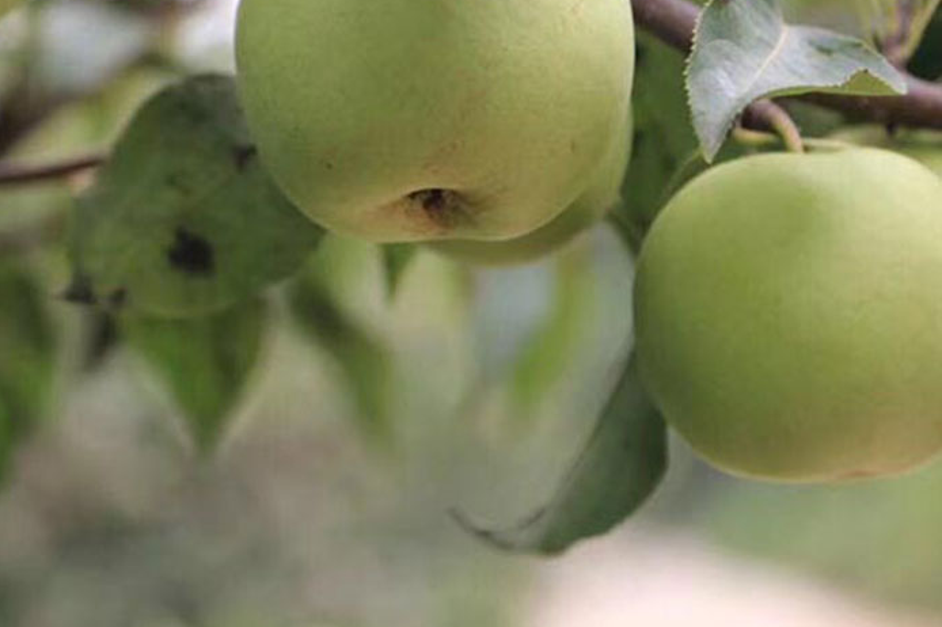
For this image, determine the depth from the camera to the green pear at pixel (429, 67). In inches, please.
20.3in
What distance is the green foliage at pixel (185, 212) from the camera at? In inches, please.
26.4in
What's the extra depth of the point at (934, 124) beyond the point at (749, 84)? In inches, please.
3.4in
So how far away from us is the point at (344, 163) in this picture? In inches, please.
20.8in
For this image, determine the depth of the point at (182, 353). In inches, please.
32.4in
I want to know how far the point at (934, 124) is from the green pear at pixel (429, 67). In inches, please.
6.1in
